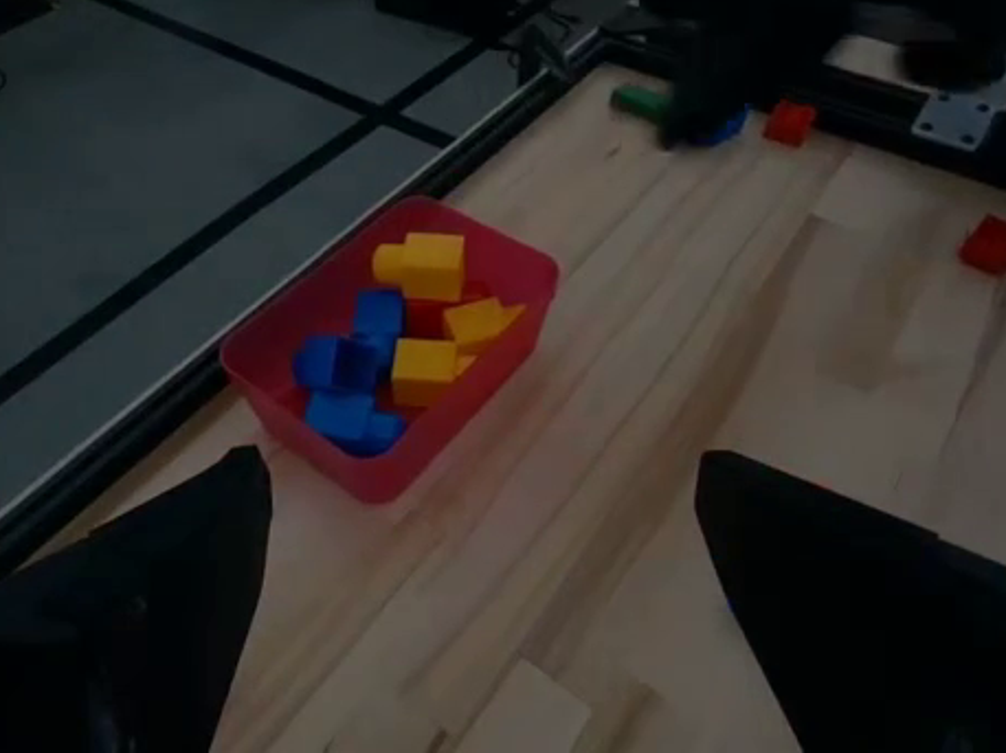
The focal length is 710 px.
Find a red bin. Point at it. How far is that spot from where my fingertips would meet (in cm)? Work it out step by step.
Where the fingertips would meet: at (498, 488), depth: about 11.0 cm
Red bin: at (313, 306), depth: about 45.2 cm
Ahead = object depth - fingertip depth = 45.2 - 11.0 = 34.2 cm
Right of the fingertips: about -8.6 cm
Down from the fingertips: about -5.6 cm
Distance = sqrt(ahead^2 + right^2 + down^2) = sqrt(34.2^2 + (-8.6)^2 + (-5.6)^2) = 35.7 cm
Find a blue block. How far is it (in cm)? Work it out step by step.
Location: (337, 361)
Edges: (295, 361), (376, 366)
Apparent span = sqrt((376 - 295)^2 + (366 - 361)^2) = 81 px
Physical span: about 5.0 cm
Distance from the camera = focal length * physical span / apparent span = 710 * 5.0 / 81 = 43.8 cm
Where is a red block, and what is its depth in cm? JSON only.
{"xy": [996, 244], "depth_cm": 50.0}
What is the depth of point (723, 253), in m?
0.536
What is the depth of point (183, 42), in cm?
258.1
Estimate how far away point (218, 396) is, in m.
0.470
